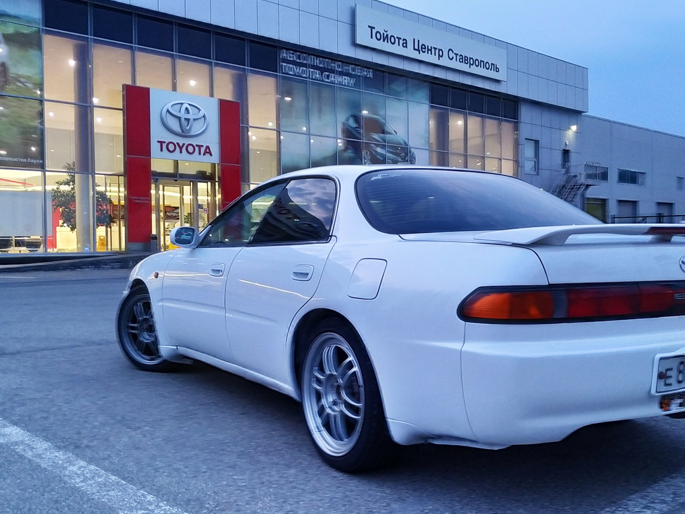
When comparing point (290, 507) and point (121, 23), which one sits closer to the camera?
point (290, 507)

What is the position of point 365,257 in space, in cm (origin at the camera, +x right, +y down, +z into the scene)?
(10, 0, 307)

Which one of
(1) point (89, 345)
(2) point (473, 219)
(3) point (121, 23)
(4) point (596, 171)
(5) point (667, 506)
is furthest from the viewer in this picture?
(4) point (596, 171)

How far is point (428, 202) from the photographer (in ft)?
11.4

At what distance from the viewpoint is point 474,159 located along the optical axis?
34.6m

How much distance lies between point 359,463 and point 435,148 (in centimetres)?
3062

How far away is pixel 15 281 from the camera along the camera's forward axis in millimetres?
15512

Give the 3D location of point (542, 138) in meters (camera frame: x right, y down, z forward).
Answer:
(10.84, -6.42, 38.03)

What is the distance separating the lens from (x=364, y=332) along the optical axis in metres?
2.92

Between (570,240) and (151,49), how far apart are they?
23585 mm

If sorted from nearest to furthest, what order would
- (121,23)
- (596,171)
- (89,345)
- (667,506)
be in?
(667,506), (89,345), (121,23), (596,171)

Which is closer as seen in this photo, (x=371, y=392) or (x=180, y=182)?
(x=371, y=392)

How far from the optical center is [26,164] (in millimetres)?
21774

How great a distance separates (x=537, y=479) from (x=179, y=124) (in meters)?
23.2

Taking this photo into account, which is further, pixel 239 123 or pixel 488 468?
pixel 239 123

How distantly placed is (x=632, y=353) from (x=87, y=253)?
2223 centimetres

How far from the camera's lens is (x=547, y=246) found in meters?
2.63

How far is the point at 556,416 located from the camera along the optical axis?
98.6 inches

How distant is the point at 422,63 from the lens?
31.5 m

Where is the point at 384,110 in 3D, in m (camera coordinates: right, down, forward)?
(1.81, -6.33, 30.60)

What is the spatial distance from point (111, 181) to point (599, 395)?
22.9 metres

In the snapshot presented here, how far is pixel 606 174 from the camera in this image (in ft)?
138

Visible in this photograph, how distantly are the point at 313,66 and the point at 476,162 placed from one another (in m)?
10.3
